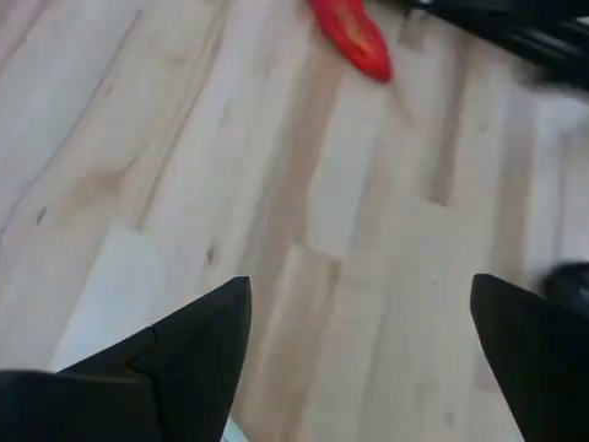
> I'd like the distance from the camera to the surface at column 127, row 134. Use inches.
12.6 inches
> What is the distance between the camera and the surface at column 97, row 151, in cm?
31.2 centimetres
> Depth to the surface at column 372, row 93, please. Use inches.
14.9 inches
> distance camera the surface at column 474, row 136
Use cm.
39.4 centimetres
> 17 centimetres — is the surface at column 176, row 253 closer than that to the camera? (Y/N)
N
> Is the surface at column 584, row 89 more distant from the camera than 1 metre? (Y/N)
N
